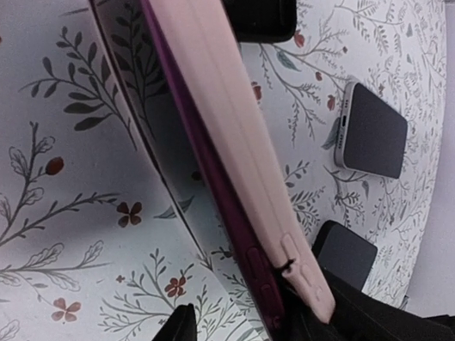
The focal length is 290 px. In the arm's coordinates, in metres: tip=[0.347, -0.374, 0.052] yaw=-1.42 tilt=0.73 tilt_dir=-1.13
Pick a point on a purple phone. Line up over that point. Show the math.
Purple phone: pixel (259, 274)
Going straight down, the gripper lands at: (166, 254)
Gap right in the picture ≈ -0.008 m (measured in the arm's xy plane; from this camera angle, the point appears right of the landing spot)
Gap up in the picture ≈ 0.032 m (measured in the arm's xy plane; from this camera angle, the point appears below the landing spot)
Picture right, in the arm's axes = (cos(yaw), sin(yaw)) = (cos(-1.42), sin(-1.42)) = (0.150, -0.989)
Picture up, in the arm's axes = (-sin(yaw), cos(yaw)) = (0.989, 0.150)
Move = gap right × picture right + gap up × picture up = -0.008 × (0.150, -0.989) + 0.032 × (0.989, 0.150) = (0.030, 0.013) m
New position = tip + move = (0.347, -0.374) + (0.030, 0.013) = (0.377, -0.361) m
Length of the move = √(0.030² + 0.013²) = 0.033 m
Lined up to begin with (within 0.02 m)? 0.033 ≥ 0.02, so no
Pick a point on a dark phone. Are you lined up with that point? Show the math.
Dark phone: pixel (341, 251)
Going straight down, the gripper lands at: (166, 254)
Gap right in the picture ≈ 0.159 m
Gap up in the picture ≈ -0.059 m
Picture right, in the arm's axes = (cos(yaw), sin(yaw)) = (cos(-1.42), sin(-1.42)) = (0.150, -0.989)
Picture up, in the arm's axes = (-sin(yaw), cos(yaw)) = (0.989, 0.150)
Move = gap right × picture right + gap up × picture up = 0.159 × (0.150, -0.989) + (-0.059) × (0.989, 0.150) = (-0.035, -0.166) m
New position = tip + move = (0.347, -0.374) + (-0.035, -0.166) = (0.312, -0.540) m
Length of the move = √((-0.035)² + (-0.166)²) = 0.170 m
Lined up (within 0.02 m)? 0.170 ≥ 0.02, so no
